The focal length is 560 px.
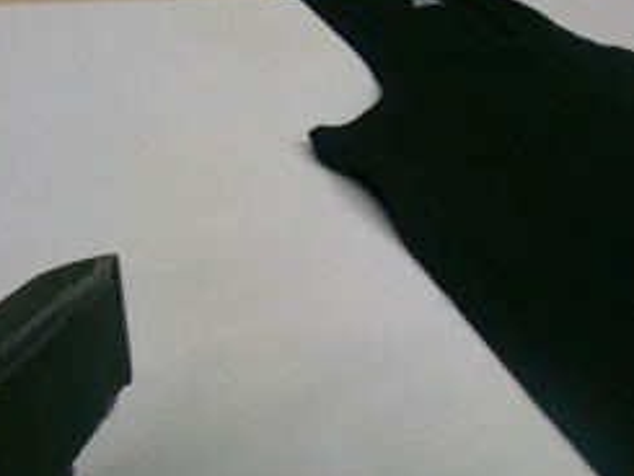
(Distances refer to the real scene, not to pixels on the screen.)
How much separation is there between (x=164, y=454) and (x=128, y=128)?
0.168m

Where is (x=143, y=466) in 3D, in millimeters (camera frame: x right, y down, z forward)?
(-49, 65, 161)

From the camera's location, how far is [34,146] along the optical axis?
0.258 metres

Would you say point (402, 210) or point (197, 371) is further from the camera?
point (402, 210)

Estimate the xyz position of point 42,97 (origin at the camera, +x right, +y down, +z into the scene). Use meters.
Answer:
(-0.135, -0.070, 0.286)

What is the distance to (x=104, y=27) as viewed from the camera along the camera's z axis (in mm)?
346

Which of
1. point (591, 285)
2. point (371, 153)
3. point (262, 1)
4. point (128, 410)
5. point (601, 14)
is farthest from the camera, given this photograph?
point (601, 14)

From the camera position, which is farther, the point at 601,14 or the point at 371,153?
the point at 601,14

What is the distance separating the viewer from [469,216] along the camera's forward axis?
26.1cm

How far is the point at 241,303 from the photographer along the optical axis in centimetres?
20.8

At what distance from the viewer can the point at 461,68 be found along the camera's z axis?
0.375m

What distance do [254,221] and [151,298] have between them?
0.188ft

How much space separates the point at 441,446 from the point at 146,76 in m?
0.246

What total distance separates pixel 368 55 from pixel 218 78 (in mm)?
105

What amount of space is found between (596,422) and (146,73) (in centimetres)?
27.6

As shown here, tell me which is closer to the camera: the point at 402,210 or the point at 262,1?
the point at 402,210

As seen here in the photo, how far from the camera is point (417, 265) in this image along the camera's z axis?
0.236 metres

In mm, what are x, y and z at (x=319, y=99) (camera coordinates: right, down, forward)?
(2, -80, 324)

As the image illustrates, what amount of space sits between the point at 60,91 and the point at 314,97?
13.2cm

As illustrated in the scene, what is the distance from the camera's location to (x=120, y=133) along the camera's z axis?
273 mm

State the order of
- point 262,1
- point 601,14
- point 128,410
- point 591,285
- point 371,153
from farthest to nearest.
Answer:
point 601,14
point 262,1
point 371,153
point 591,285
point 128,410

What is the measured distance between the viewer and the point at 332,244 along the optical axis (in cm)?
23.8

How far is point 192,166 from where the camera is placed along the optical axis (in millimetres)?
263
